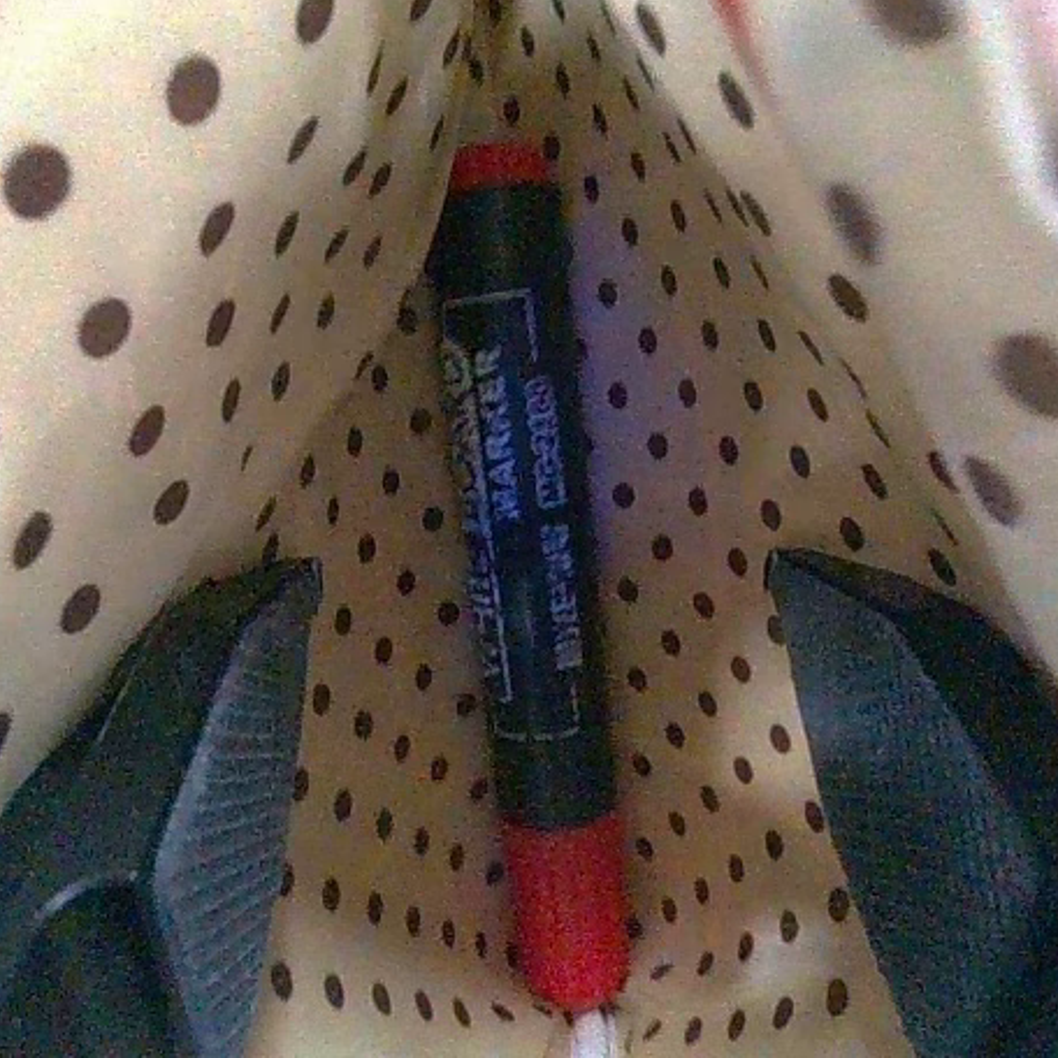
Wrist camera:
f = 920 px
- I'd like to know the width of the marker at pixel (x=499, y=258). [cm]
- 1.8 cm
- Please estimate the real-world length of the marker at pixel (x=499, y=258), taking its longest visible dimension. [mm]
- 124 mm
